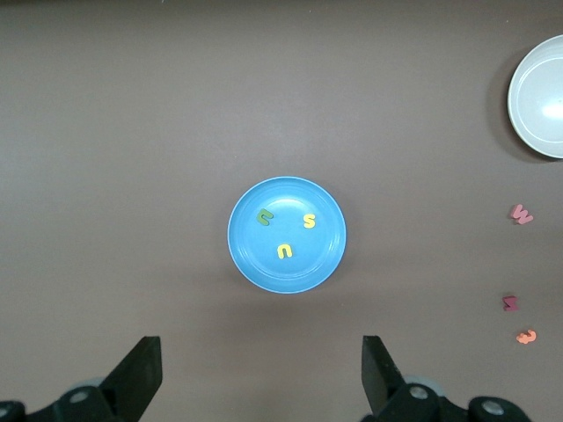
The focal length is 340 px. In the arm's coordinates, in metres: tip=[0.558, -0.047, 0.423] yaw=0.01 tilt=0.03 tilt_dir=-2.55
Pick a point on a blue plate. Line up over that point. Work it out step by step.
Blue plate: pixel (286, 232)
Spot straight below the gripper: (284, 225)
Offset right in the image: about 0.003 m
Offset up in the image: about -0.012 m
Image right, in the arm's axes = (cos(yaw), sin(yaw)) = (cos(0.01), sin(0.01)) = (1.000, 0.010)
Image up, in the arm's axes = (-sin(yaw), cos(yaw)) = (-0.010, 1.000)
Move = offset right * image right + offset up * image up = 0.003 * (1.000, 0.010) + (-0.012) * (-0.010, 1.000) = (0.003, -0.012) m
Target = tip + move = (0.558, -0.047) + (0.003, -0.012) = (0.561, -0.059) m
Length of the move = sqrt(0.003^2 + (-0.012)^2) = 0.012 m
Lined up before the move (within 0.02 m)? 0.012 < 0.02, so yes
